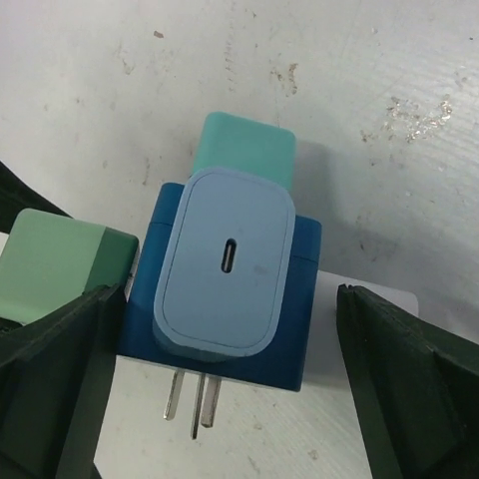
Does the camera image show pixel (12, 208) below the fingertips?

No.

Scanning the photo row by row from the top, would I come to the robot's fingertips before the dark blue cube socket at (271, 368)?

Yes.

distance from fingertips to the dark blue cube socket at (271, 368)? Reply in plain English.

Around 32mm, I'd say.

